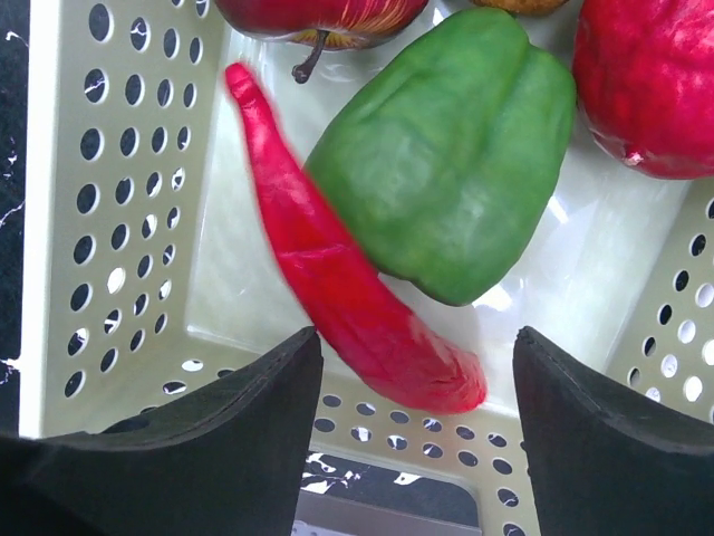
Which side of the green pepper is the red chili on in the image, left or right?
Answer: Left.
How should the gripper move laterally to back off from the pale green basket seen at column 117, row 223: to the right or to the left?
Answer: Right.
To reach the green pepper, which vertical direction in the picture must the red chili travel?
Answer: Up.
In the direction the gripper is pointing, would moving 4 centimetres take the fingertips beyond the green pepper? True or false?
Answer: True.
